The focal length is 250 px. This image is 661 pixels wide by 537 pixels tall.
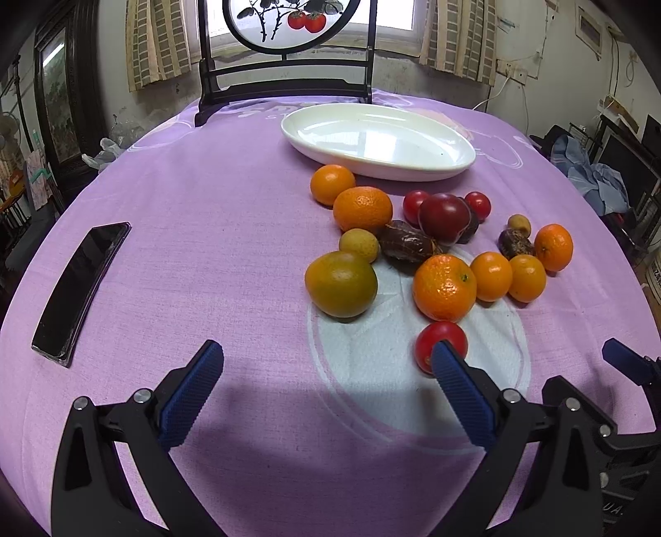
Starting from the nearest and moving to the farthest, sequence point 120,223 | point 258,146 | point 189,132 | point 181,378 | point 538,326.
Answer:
point 181,378 → point 538,326 → point 120,223 → point 258,146 → point 189,132

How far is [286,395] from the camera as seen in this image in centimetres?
12.1

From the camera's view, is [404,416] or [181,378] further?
[404,416]

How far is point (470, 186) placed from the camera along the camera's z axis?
0.867ft

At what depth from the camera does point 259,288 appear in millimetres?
165

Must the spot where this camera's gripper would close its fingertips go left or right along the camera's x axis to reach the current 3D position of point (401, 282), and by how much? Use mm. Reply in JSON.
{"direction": "right", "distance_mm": 52}

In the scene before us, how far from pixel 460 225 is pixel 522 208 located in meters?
0.177

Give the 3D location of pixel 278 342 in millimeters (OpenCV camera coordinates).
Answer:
(-28, 40, 142)

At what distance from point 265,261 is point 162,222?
0.126 m

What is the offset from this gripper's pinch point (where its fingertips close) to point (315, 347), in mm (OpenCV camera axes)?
(-7, 8, 10)

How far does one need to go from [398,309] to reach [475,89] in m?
1.263

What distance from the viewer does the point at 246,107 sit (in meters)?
0.447

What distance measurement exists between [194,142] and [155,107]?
3.560 feet

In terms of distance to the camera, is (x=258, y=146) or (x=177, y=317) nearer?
(x=177, y=317)

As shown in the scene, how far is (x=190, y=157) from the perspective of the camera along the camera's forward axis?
29.4 centimetres

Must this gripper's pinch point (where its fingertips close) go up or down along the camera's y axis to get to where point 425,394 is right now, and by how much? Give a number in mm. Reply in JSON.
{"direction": "down", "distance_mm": 32}

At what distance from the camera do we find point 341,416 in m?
0.115

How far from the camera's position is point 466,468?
0.296 feet

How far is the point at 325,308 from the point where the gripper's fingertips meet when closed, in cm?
1.8

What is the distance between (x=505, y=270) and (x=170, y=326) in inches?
9.03

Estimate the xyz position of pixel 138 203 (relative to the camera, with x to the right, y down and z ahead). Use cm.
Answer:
(-22.2, -8.2, 23.0)

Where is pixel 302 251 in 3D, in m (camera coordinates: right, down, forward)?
(-0.018, -0.015, 0.187)

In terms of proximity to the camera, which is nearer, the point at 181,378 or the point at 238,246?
the point at 181,378

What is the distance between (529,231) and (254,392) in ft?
0.897

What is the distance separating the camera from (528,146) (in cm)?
38.7

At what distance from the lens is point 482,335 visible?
144 mm

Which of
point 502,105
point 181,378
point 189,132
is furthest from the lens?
point 502,105
